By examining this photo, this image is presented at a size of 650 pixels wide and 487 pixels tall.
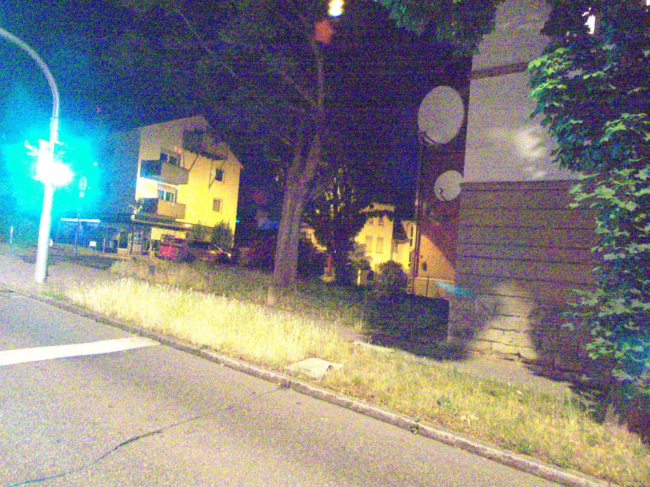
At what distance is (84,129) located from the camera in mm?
34585

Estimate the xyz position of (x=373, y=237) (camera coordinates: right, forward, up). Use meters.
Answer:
(5.09, 42.04, 0.59)

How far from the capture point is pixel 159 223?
101 ft

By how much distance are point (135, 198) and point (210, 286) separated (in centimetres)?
2107

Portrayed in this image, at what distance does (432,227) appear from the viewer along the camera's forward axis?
71.3 ft

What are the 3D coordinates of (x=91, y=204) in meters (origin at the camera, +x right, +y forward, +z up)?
(-18.67, 31.63, 2.99)

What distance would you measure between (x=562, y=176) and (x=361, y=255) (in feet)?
104

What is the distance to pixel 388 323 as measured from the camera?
8771 mm

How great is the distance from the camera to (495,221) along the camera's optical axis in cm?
714

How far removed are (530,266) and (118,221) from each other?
3006 centimetres

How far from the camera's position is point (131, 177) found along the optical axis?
96.1 ft

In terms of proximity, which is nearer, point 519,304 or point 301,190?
point 519,304

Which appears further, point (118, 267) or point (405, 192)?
point (405, 192)

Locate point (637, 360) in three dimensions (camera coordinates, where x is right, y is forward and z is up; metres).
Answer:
(2.89, 3.76, -1.04)

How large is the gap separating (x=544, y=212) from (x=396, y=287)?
309 inches

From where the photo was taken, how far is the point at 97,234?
31.2m

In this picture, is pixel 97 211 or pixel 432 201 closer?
pixel 432 201

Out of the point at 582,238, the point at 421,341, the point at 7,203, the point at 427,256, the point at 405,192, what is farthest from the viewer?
the point at 405,192

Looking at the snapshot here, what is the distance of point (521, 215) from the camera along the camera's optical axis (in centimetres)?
694

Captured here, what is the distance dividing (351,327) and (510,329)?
2.96 metres

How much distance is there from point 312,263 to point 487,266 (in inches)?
583

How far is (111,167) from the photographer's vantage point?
30604 millimetres

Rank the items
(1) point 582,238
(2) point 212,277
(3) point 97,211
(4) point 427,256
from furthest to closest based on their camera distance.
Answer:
(3) point 97,211 → (4) point 427,256 → (2) point 212,277 → (1) point 582,238
